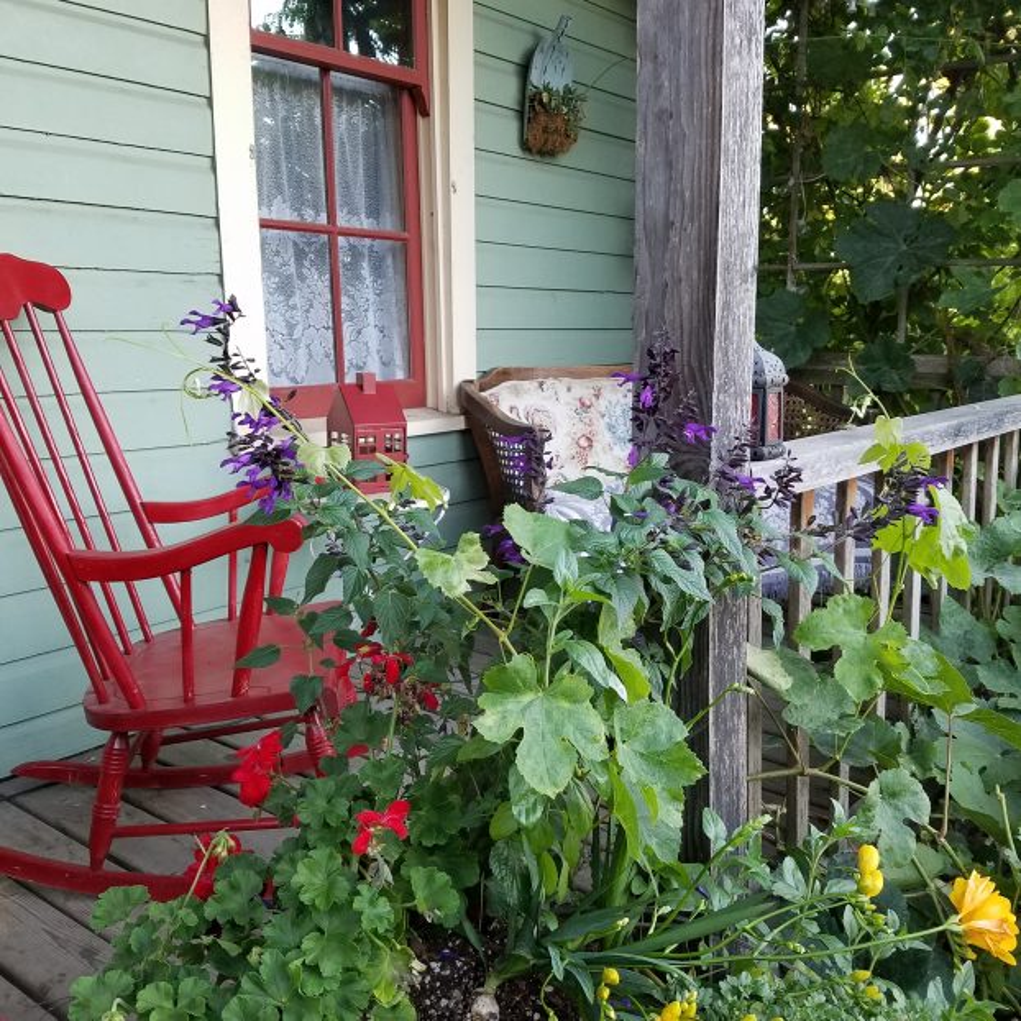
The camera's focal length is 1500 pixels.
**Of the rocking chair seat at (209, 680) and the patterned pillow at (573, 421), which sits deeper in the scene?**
the patterned pillow

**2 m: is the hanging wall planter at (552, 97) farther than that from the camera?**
yes

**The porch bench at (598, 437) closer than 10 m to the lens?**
yes

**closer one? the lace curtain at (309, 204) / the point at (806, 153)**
the lace curtain at (309, 204)

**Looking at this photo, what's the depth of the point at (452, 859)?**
approximately 2.43 m

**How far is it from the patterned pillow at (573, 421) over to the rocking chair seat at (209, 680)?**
approximately 1.72 m

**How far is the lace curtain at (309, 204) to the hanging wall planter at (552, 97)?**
approximately 0.88 m

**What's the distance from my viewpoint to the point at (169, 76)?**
approximately 3.49 m

